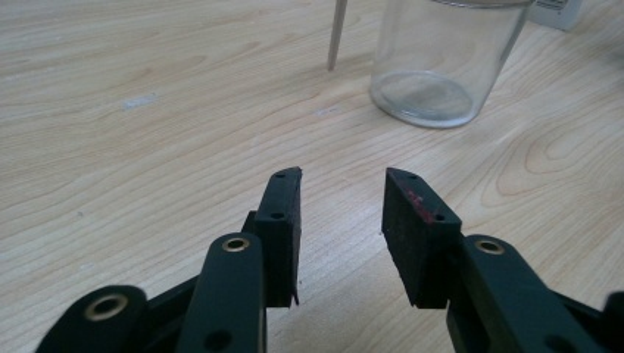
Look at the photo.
The actual distance between pixel column 28, row 300 and pixel column 131, row 269 is close to 4cm.
Out of pixel column 543, row 156 and pixel column 514, row 216, closest to the camera is pixel column 514, row 216.
Measured from the camera, pixel column 131, row 269 is 13cm away.
Pixel column 455, row 40 appears at a camera distance of 17cm.
Taking depth into account, pixel column 543, row 156 and pixel column 84, row 77 are 31cm apart.
Pixel column 28, row 300 has a depth from the camera of 12cm.
Taking depth into account, pixel column 514, row 216 and pixel column 455, row 40 are 10cm apart.
The distance between the lens and pixel column 84, row 77 is 23cm.
